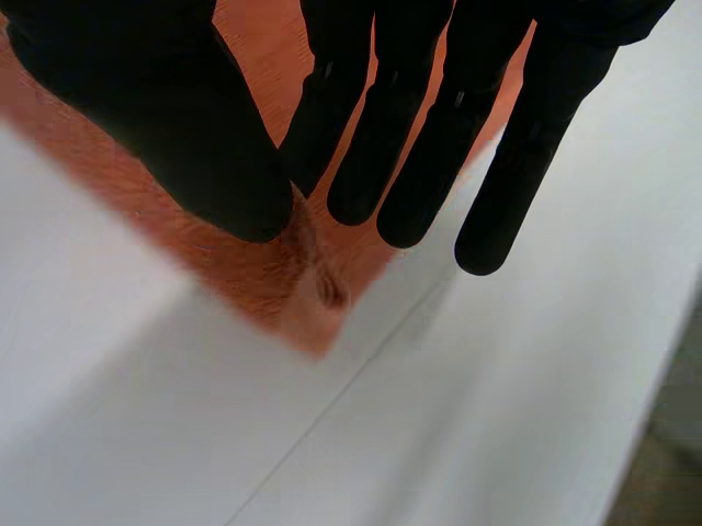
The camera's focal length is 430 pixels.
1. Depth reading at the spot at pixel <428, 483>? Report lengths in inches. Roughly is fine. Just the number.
8
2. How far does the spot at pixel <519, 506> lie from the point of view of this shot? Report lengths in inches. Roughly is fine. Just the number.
8
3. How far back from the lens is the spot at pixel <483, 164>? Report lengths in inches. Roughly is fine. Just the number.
9
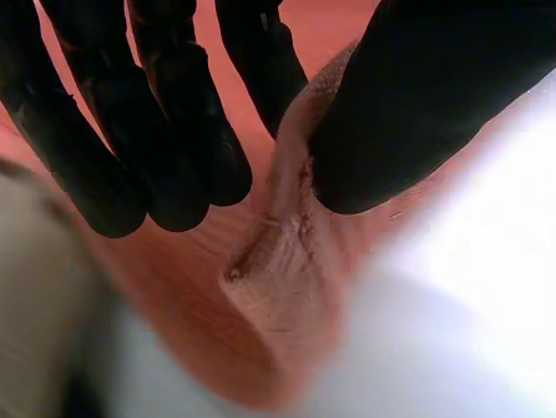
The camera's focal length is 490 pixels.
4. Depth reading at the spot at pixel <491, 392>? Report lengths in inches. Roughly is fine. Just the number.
7
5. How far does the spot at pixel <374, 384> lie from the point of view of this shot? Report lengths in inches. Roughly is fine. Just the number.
8
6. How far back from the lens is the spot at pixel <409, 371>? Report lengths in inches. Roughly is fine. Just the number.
8
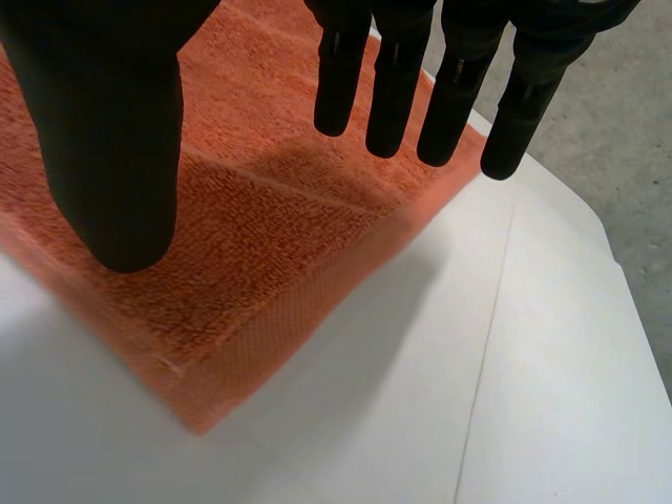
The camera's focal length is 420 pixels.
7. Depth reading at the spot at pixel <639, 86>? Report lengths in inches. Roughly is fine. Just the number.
19
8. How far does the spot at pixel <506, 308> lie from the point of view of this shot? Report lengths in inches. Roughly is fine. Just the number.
8
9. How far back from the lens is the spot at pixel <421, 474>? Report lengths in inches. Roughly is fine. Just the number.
5
